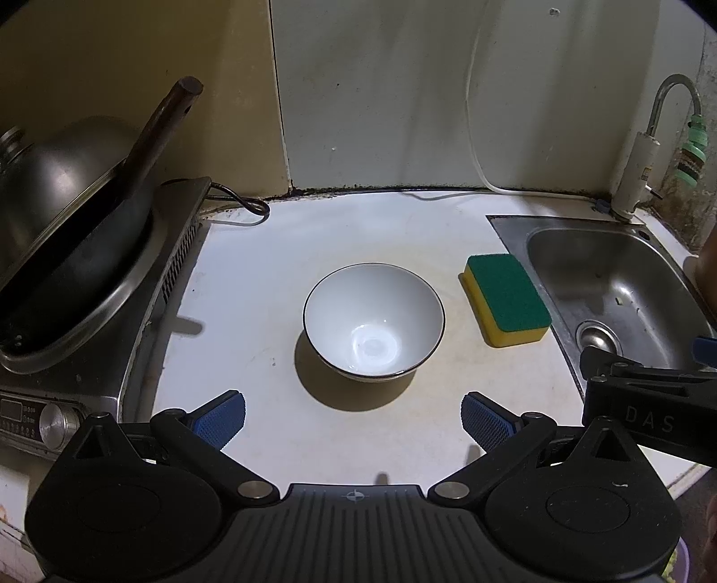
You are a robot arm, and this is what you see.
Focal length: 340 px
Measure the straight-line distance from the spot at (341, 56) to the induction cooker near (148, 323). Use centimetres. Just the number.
37.8
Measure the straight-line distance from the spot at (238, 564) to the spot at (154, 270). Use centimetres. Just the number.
30.4
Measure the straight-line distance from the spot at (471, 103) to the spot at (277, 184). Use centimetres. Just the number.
31.3
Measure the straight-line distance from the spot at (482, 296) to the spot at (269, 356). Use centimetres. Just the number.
22.1
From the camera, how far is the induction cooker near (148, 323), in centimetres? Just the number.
24.6
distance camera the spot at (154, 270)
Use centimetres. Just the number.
27.8
